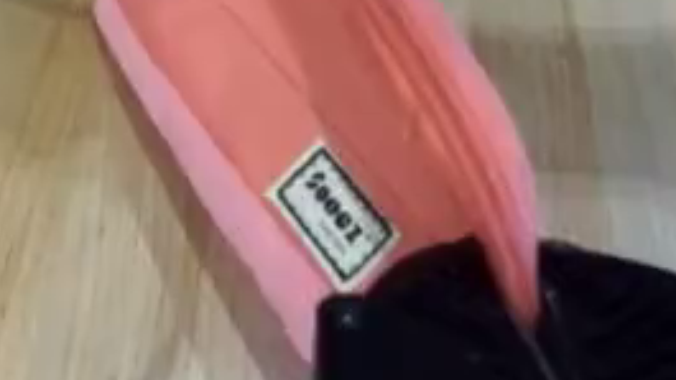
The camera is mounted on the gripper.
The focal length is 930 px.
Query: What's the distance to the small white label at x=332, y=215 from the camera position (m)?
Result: 0.213
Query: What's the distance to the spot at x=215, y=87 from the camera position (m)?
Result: 0.235
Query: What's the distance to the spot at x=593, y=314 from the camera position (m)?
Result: 0.168
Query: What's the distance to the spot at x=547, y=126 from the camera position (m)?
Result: 0.346
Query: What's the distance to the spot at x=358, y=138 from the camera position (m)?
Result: 0.211
